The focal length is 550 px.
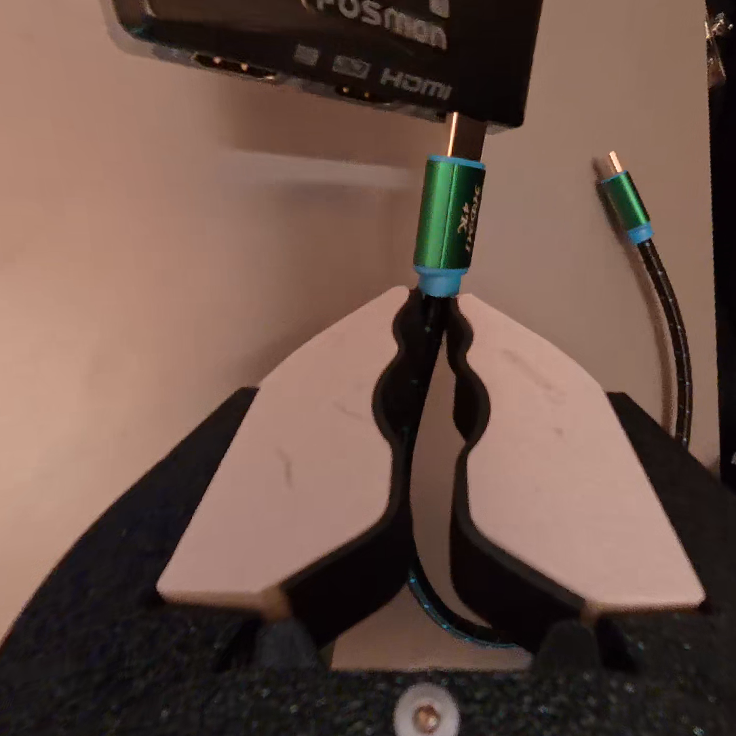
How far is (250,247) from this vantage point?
0.20m

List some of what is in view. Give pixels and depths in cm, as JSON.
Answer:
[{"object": "green HDMI plug", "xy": [446, 219], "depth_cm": 12.7}]

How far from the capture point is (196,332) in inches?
7.65

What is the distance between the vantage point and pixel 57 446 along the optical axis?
0.606 feet

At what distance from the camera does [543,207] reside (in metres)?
0.23

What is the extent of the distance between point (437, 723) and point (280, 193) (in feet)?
0.59

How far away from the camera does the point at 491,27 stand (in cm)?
11.7

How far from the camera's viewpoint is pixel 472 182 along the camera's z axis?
0.12 metres

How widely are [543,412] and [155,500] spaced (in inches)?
2.32

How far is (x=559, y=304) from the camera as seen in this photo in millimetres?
242

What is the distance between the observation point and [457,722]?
5.0cm

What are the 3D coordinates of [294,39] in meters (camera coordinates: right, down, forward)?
(-0.012, -0.056, 0.093)

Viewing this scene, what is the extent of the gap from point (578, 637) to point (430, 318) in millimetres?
90

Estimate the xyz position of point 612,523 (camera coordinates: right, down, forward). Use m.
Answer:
(0.032, 0.020, 0.069)
